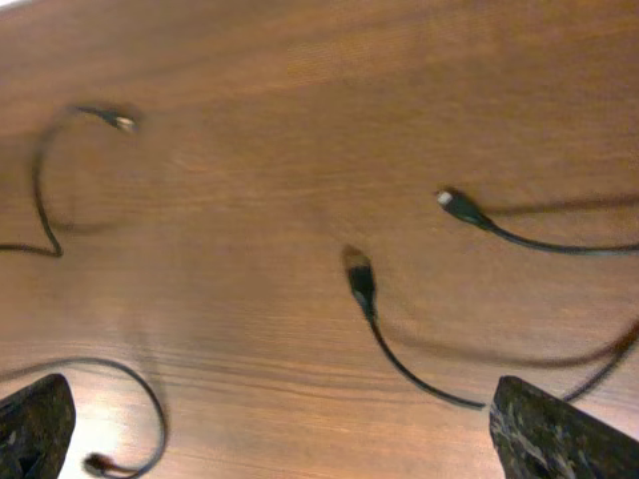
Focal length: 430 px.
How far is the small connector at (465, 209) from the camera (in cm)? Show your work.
Real span: about 4.6 cm
Endpoints: (438, 191), (489, 225)
Span in the image = sqrt((489 - 438)^2 + (225 - 191)^2) = 61 px
Distance from the camera = focal length * real span / span in the image = 430 * 4.6 / 61 = 32.4 cm
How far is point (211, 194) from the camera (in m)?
0.408
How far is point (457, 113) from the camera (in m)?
0.338
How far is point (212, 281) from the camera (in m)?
0.409
